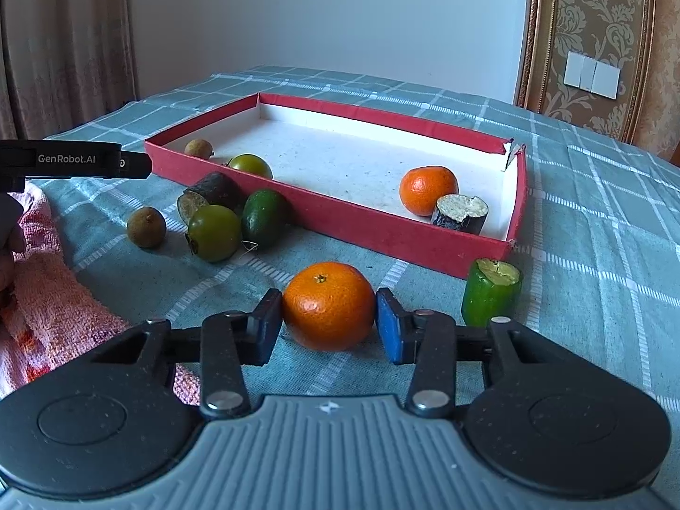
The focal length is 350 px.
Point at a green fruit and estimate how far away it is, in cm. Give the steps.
Location: (250, 165)
Edges: (231, 158), (270, 169)
Apparent size = sqrt((270 - 231)^2 + (169 - 158)^2) = 41 px
Actual size ≈ 3.3 cm
Depth = focal length * actual size / apparent size = 350 * 3.3 / 41 = 28.2 cm
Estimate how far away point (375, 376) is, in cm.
15.1
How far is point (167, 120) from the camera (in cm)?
46.3
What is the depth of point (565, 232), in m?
0.253
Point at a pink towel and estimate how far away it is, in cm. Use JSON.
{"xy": [45, 299], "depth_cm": 15.1}
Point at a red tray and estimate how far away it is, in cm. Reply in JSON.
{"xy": [342, 223], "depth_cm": 22.8}
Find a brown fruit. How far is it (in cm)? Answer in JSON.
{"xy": [198, 147], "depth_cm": 31.2}
